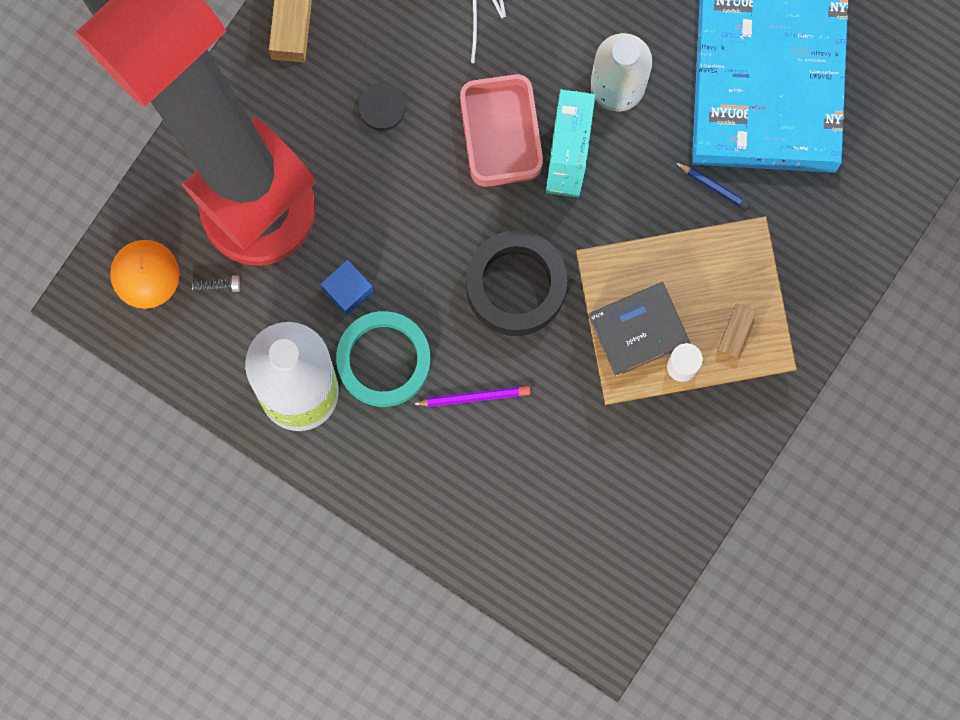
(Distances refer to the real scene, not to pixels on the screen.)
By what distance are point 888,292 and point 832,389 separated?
0.156 meters

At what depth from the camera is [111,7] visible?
286.2 cm

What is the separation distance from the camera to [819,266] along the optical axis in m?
3.415

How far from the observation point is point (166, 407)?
4176mm

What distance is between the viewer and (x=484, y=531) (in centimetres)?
337.2

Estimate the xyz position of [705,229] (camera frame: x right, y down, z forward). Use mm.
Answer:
(248, -144, 3356)

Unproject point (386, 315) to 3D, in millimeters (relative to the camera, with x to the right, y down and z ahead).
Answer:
(-104, -49, 3379)

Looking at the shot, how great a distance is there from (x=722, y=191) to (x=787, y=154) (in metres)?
0.089

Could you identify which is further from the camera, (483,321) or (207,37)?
(483,321)

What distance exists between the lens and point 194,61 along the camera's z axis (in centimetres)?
291.9

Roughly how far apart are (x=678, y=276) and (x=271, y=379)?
1.639ft

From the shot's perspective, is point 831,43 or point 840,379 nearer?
point 831,43

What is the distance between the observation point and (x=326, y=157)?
3426 millimetres

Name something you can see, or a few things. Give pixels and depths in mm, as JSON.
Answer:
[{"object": "pencil", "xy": [715, 187], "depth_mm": 3416}, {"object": "cylinder", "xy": [684, 362], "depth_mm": 3275}]

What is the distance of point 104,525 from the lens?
4153 mm

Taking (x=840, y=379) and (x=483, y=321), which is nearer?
(x=483, y=321)

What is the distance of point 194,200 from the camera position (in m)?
3.295

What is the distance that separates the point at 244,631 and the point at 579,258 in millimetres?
1015
